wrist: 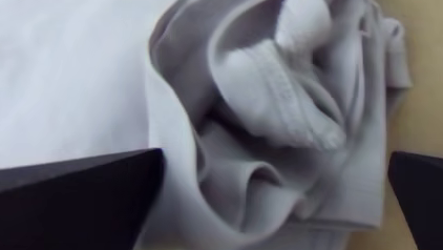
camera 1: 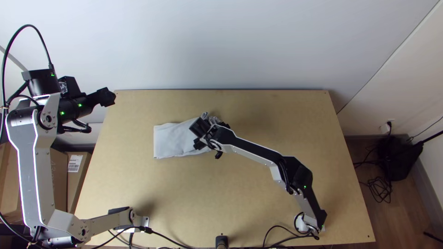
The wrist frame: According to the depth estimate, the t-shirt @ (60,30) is 0.174 m from the camera.
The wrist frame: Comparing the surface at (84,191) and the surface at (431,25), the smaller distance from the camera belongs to the surface at (84,191).
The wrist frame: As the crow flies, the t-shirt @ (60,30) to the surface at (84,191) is 0.132 m.
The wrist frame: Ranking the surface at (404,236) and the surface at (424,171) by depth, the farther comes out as the surface at (404,236).
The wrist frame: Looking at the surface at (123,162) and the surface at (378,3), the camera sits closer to the surface at (123,162).
